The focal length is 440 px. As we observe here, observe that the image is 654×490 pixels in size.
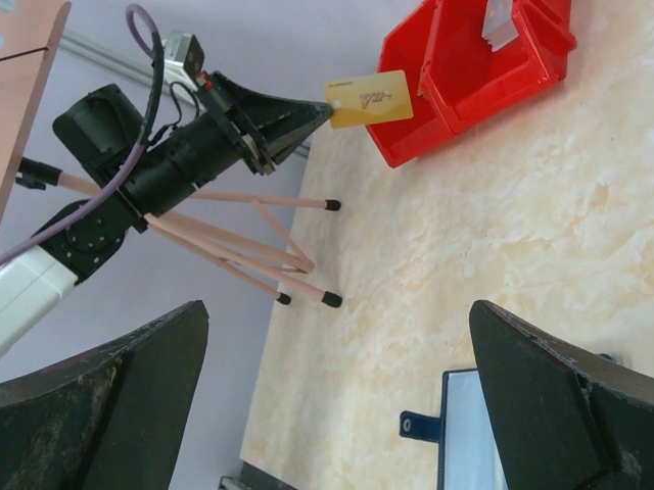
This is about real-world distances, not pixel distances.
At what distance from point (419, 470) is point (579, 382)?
35.8 centimetres

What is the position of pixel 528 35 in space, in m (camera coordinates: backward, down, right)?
(-0.355, -0.173, 0.167)

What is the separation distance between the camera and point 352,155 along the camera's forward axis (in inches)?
30.72

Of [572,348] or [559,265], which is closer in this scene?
[572,348]

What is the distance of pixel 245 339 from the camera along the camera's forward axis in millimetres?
900

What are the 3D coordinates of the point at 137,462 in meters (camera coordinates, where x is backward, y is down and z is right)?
(-0.099, 0.049, -0.042)

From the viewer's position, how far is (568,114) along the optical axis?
368 millimetres

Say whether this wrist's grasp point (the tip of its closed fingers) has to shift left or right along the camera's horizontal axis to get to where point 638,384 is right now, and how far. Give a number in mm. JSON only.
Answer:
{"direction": "right", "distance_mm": 52}

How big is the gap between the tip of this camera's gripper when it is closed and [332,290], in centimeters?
52.7

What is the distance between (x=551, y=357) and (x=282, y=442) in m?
0.635

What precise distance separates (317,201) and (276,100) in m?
0.310

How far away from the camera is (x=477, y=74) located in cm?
47.8

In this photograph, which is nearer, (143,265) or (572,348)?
(572,348)

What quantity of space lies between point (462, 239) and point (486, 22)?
24.8cm

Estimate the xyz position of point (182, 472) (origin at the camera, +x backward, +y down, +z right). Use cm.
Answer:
(-80.2, 41.0, -26.0)

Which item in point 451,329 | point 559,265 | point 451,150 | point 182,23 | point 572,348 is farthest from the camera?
point 182,23

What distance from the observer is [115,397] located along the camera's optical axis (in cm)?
9.0

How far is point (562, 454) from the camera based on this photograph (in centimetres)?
8.4

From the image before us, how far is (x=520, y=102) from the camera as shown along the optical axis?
1.407 feet

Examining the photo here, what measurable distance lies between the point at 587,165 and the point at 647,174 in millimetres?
50

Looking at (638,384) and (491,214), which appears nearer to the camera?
(638,384)

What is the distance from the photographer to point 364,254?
0.616m

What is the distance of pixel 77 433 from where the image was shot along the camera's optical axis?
0.255 ft

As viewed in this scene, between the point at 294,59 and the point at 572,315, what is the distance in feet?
2.347

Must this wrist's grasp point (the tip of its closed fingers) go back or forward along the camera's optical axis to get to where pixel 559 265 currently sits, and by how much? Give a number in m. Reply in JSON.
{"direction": "forward", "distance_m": 0.178}

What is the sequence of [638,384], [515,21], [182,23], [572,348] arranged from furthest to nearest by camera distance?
[182,23] > [515,21] > [572,348] > [638,384]

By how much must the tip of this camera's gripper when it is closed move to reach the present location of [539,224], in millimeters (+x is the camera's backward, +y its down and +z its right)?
(-209, -39, 173)
